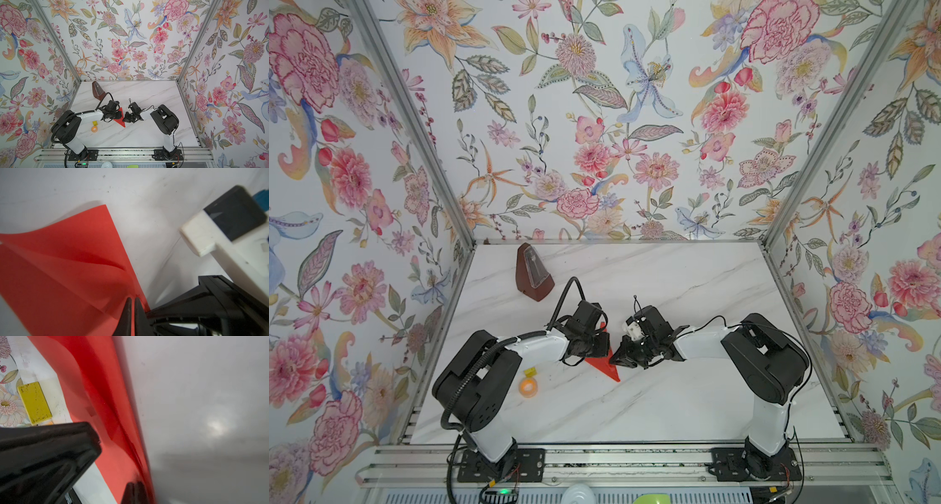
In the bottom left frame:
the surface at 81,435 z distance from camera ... 7.4 cm
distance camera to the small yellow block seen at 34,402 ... 24.5 cm
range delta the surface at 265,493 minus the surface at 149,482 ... -4.2 cm
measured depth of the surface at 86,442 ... 7.4 cm
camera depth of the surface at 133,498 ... 8.2 cm
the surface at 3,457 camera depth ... 6.5 cm
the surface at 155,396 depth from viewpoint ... 6.1 cm
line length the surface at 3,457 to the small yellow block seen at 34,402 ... 21.3 cm
